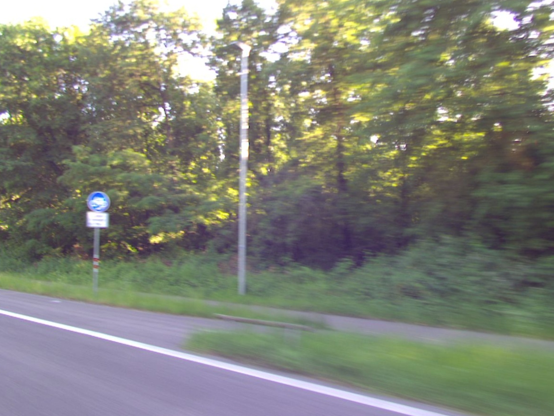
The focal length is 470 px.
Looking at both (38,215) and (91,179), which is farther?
(38,215)

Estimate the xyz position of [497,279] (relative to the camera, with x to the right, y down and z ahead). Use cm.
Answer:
(527, 167, 1139)

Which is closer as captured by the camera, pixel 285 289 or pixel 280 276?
pixel 285 289

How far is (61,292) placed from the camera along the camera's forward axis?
1446cm

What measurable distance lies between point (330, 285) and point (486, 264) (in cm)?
451

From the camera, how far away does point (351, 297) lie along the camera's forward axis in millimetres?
13876

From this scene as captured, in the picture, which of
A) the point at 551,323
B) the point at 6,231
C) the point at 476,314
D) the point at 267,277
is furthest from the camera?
the point at 6,231

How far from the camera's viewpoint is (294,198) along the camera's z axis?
658 inches

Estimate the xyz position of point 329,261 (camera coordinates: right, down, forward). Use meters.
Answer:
(2.08, 2.06, 18.72)

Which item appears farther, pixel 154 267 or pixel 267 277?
pixel 154 267

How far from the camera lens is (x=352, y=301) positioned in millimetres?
12519

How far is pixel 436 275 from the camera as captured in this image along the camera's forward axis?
12.7m

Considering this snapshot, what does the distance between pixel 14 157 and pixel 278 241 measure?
66.1ft

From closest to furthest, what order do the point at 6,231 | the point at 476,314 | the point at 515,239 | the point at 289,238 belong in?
the point at 476,314 < the point at 515,239 < the point at 289,238 < the point at 6,231

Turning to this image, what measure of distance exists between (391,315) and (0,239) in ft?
111

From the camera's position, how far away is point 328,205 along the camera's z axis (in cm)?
1755

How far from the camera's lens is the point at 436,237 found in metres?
14.8

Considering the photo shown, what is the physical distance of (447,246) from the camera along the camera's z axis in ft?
48.0

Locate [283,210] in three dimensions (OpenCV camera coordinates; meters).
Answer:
(0.25, 0.10, 18.67)

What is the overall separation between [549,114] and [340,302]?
6.91 metres

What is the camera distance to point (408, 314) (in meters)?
11.5

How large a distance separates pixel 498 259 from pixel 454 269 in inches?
42.9

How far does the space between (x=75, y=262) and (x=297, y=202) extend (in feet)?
47.6
